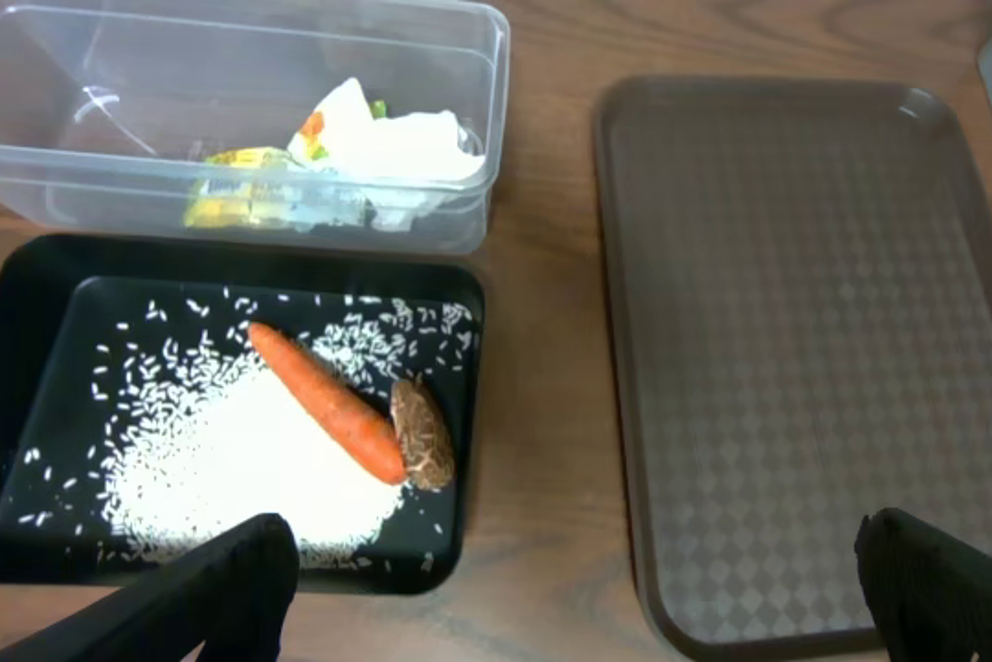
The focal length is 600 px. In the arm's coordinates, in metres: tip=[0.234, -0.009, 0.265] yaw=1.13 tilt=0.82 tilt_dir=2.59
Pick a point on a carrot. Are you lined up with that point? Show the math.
Carrot: pixel (348, 420)
Going straight down, the gripper lands at: (518, 550)
Gap right in the picture: about -0.101 m
Gap up in the picture: about 0.069 m
Picture right, in the arm's axes = (cos(yaw), sin(yaw)) = (cos(1.13), sin(1.13)) = (0.427, 0.904)
Picture up, in the arm's axes = (-sin(yaw), cos(yaw)) = (-0.904, 0.427)
Move = gap right * picture right + gap up * picture up = -0.101 * (0.427, 0.904) + 0.069 * (-0.904, 0.427) = (-0.106, -0.062) m
Goal = tip + move = (0.234, -0.009) + (-0.106, -0.062) = (0.128, -0.071) m
Length of the move = sqrt((-0.106)^2 + (-0.062)^2) = 0.123 m
Lined up (within 0.02 m)? 0.123 >= 0.02, so no
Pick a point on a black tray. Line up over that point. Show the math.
Black tray: pixel (79, 282)
Going straight down, the gripper lands at: (518, 550)
Gap right in the picture: about -0.284 m
Gap up in the picture: about 0.155 m
Picture right, in the arm's axes = (cos(yaw), sin(yaw)) = (cos(1.13), sin(1.13)) = (0.427, 0.904)
Picture up, in the arm's axes = (-sin(yaw), cos(yaw)) = (-0.904, 0.427)
Move = gap right * picture right + gap up * picture up = -0.284 * (0.427, 0.904) + 0.155 * (-0.904, 0.427) = (-0.261, -0.191) m
Goal = tip + move = (0.234, -0.009) + (-0.261, -0.191) = (-0.027, -0.200) m
Length of the move = sqrt((-0.261)^2 + (-0.191)^2) = 0.323 m
Lined up already (within 0.02 m)? 0.323 >= 0.02, so no
